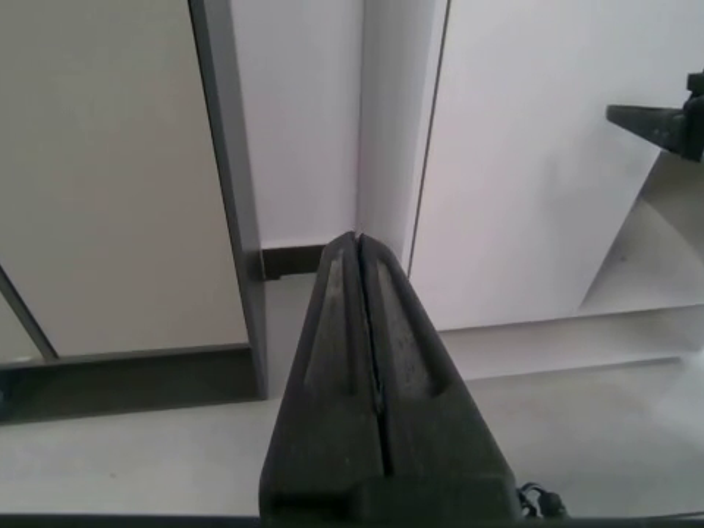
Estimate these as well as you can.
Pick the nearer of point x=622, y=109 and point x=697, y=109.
Point x=697, y=109

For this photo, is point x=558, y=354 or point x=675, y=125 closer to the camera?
Point x=675, y=125

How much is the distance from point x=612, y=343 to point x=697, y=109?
461 mm

